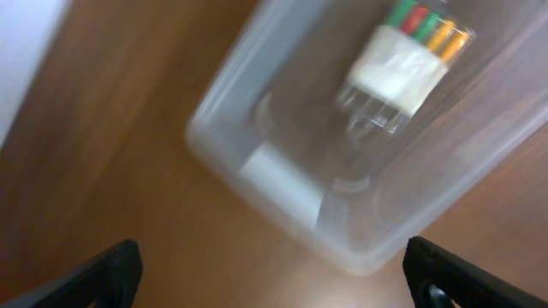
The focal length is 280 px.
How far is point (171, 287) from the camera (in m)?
0.40
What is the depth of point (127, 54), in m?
0.34
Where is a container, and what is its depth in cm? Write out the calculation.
Position in the image: (353, 191)
Endpoints: (187, 137), (527, 137)
Apparent size = 527 - 187 = 340 px
Real size: about 36.4 cm
Distance = focal length * real size / apparent size = 280 * 36.4 / 340 = 30.0 cm
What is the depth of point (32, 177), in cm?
42.1
